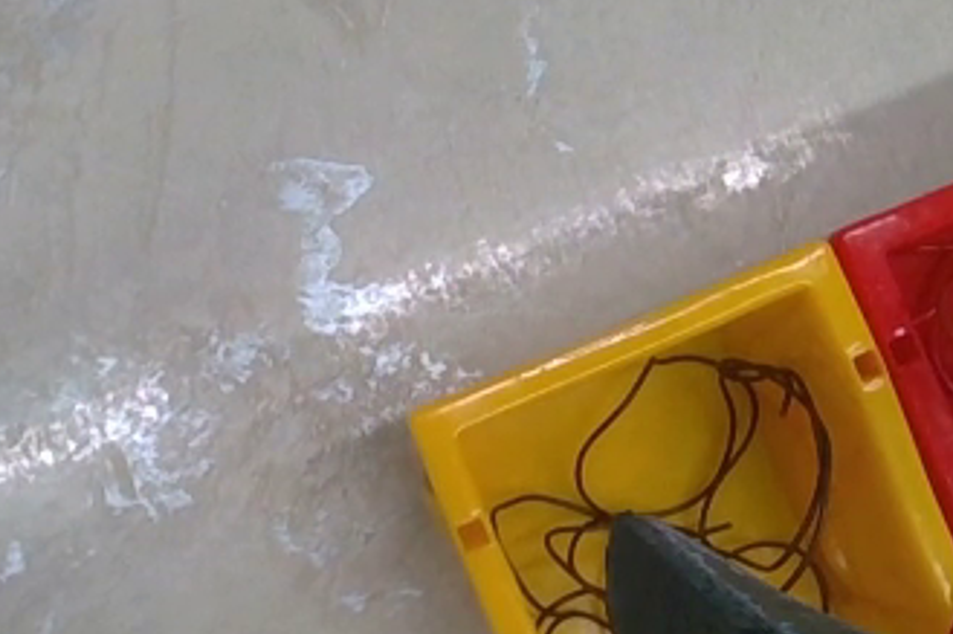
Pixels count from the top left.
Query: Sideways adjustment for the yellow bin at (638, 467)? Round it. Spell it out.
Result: Eleven centimetres right
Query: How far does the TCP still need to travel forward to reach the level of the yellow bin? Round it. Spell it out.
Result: Thirteen centimetres
